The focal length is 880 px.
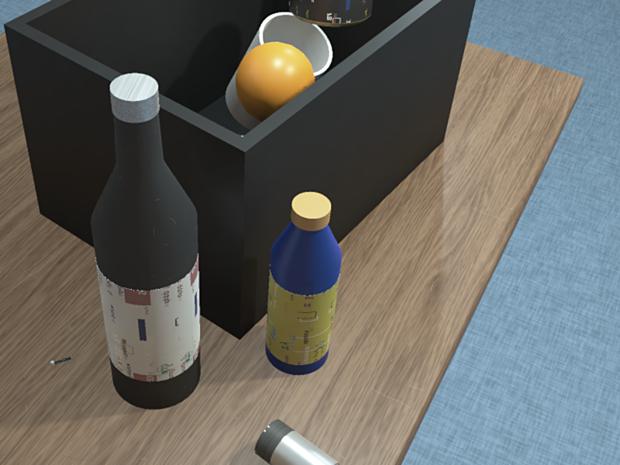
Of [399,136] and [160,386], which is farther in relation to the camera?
[399,136]

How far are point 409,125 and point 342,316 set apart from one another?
0.718ft

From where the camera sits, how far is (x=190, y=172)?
2.310ft

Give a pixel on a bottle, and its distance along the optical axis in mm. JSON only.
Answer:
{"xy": [146, 259], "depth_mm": 616}

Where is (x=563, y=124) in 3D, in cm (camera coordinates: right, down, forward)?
(31.3, -13.4, 109.2)

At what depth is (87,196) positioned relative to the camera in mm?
822

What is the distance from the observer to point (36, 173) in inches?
33.70

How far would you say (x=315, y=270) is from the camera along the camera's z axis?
691mm

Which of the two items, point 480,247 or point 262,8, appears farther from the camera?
point 262,8

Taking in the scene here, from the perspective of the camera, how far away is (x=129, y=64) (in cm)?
88.9

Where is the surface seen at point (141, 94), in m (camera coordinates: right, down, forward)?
(-0.106, -0.087, 0.555)

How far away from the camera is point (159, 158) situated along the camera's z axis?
1.945 feet

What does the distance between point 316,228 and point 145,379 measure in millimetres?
188

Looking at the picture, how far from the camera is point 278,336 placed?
75.2 cm

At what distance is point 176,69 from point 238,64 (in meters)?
0.118

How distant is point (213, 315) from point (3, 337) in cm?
18.6

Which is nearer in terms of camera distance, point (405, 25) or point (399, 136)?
point (405, 25)

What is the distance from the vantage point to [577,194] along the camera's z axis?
6.860ft
